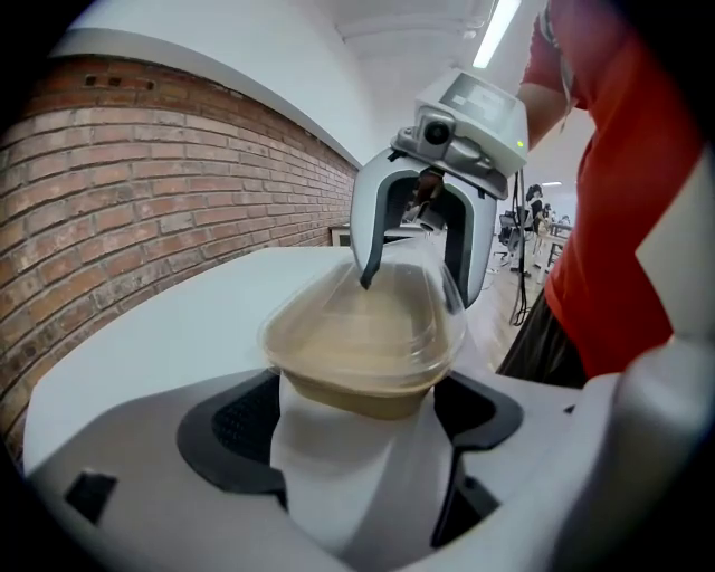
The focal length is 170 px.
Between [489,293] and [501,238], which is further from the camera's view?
[501,238]

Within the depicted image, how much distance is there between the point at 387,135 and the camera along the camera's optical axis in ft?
7.774

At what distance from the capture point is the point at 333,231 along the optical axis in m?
1.458

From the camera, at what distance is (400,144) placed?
11.1 centimetres

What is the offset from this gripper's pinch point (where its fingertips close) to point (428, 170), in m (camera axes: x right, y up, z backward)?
(0.050, 0.149, -0.007)

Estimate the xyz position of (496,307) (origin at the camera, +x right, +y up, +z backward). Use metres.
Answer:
(1.488, -0.230, -1.516)

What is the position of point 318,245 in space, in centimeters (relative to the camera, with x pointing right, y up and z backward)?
(-31.8, 33.4, -132.2)

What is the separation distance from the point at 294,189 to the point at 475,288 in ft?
3.714

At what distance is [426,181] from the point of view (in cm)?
13.2

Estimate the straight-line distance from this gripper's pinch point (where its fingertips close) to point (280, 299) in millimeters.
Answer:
193

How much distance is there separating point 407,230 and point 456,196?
51.48 inches

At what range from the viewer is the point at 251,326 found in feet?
0.613

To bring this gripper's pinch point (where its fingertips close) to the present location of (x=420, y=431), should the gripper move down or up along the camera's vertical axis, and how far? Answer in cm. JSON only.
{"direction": "down", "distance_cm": 3.4}

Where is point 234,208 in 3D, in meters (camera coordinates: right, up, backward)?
(-0.508, 0.320, -0.564)

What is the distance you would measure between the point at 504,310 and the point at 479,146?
2032 millimetres

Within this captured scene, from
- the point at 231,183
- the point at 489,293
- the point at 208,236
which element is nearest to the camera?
the point at 208,236

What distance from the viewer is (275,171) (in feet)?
2.451

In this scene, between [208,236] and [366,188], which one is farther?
[208,236]

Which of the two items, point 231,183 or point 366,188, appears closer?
point 366,188

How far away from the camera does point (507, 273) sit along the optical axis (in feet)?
7.711

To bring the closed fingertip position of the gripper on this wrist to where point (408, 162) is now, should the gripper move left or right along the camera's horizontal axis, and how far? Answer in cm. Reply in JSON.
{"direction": "right", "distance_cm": 3.3}

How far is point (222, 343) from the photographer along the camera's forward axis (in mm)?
157

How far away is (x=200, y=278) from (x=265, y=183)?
1.973ft

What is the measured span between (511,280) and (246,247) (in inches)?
124.54

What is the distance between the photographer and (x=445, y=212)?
0.145m

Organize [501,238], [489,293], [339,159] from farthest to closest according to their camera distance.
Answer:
[501,238], [489,293], [339,159]

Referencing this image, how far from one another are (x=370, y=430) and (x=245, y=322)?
0.196 m
